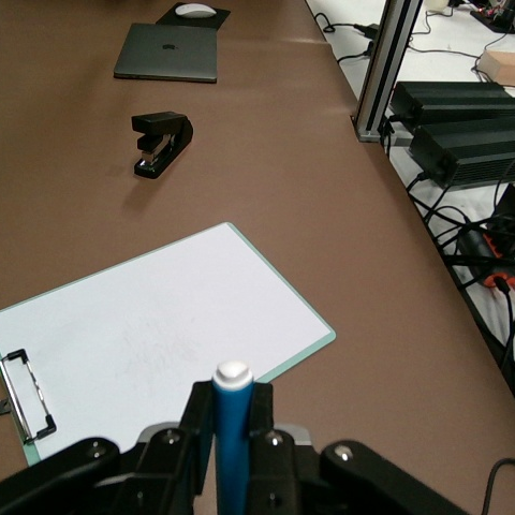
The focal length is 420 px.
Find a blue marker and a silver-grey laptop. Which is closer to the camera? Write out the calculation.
Blue marker: at (232, 381), depth ≈ 14.6 cm
Silver-grey laptop: at (163, 53), depth ≈ 92.8 cm
Compare the depths: 14.6 < 92.8
Answer: blue marker
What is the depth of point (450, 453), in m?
0.38
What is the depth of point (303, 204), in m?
0.62
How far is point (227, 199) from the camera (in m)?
0.61
